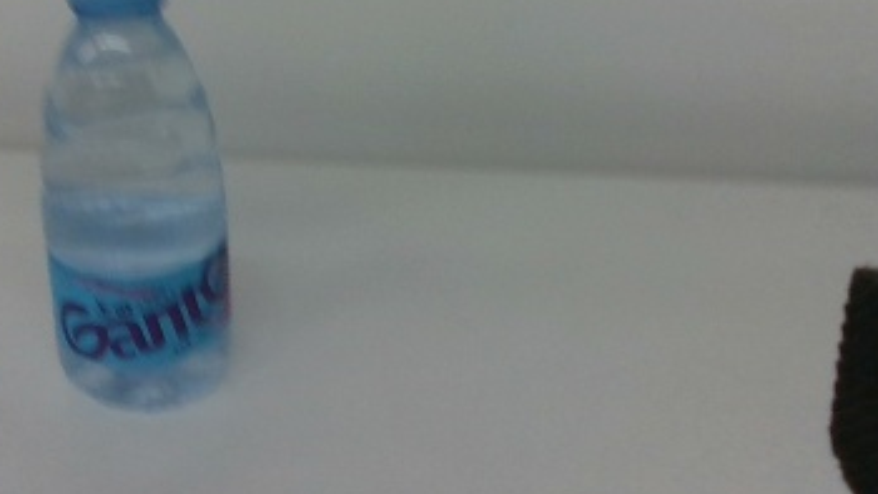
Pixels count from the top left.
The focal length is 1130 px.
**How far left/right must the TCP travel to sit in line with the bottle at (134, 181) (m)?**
Left by 0.084 m.

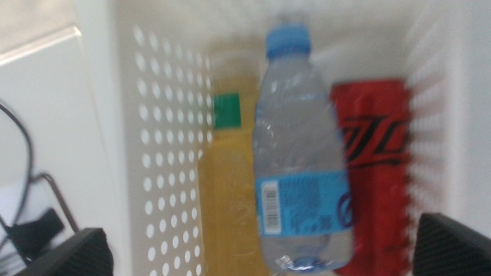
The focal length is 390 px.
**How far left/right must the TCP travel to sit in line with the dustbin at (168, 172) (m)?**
Left by 0.057 m.

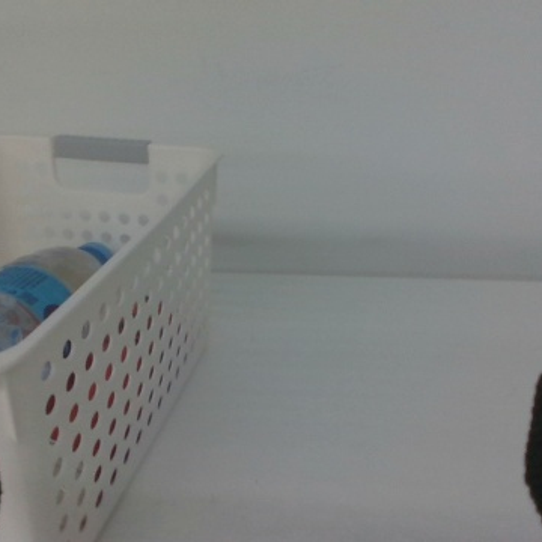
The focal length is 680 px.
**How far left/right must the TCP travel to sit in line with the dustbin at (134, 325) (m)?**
Left by 0.050 m.

